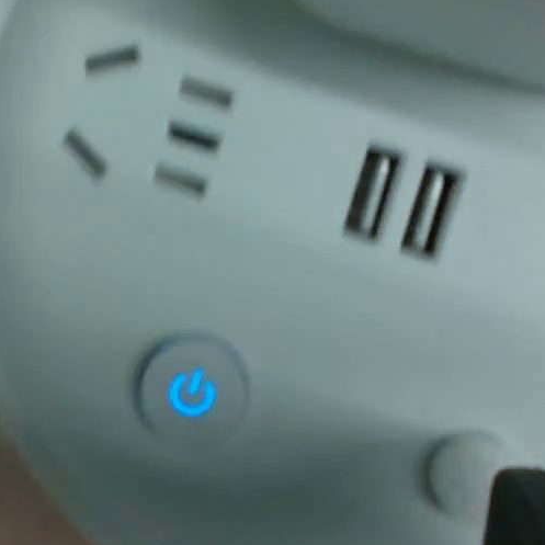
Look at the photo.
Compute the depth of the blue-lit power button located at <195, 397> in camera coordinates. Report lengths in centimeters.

Roughly 14.4 cm.

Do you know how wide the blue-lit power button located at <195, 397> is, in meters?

Roughly 0.016 m.

